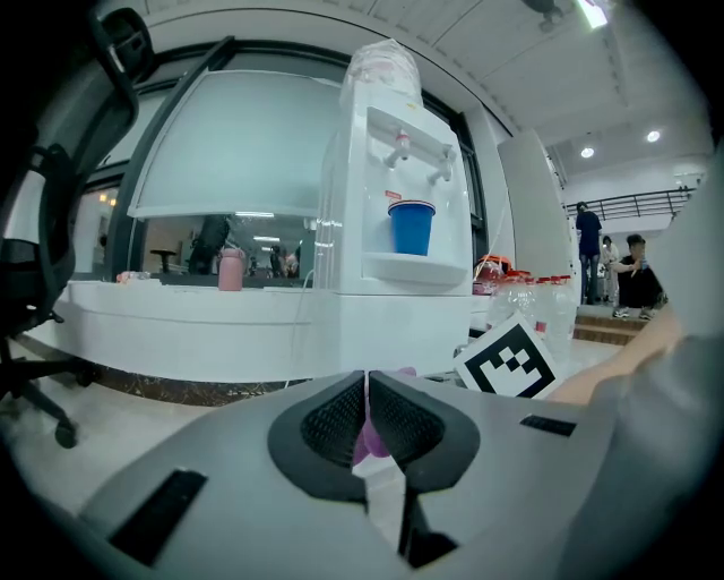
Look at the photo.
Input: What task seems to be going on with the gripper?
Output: Possibly getting or serving water
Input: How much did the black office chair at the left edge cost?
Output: I can't tell the chair's price from the photo.
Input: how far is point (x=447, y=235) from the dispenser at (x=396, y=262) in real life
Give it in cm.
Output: About 19.2 cm.
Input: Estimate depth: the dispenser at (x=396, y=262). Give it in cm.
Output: Estimated at 22.3 cm.
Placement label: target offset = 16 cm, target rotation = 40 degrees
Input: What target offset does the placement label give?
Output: The label gives a target offset of 16 cm.
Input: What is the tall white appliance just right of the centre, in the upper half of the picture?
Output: It is a water dispenser.
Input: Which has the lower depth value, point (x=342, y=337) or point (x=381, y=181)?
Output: Point (x=342, y=337), it seems.
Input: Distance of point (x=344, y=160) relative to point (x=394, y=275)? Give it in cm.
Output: I'd say 19.9 cm.
